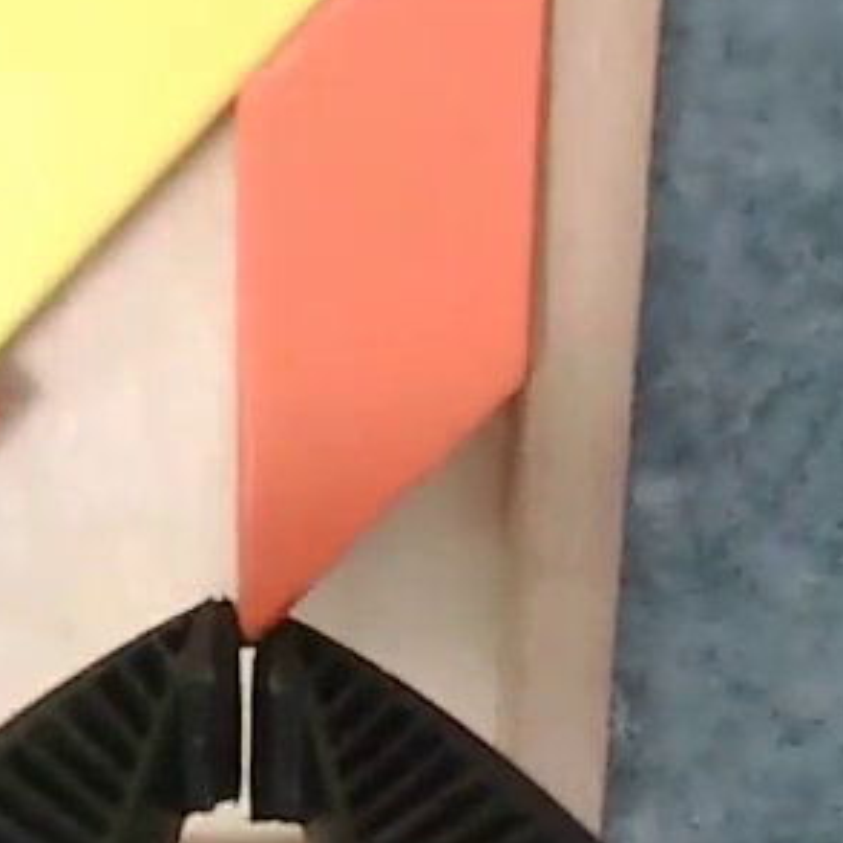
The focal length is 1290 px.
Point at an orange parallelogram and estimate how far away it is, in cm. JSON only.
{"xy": [381, 182], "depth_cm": 11.2}
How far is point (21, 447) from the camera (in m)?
0.125
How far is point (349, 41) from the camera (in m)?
0.109
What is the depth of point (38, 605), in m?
0.130
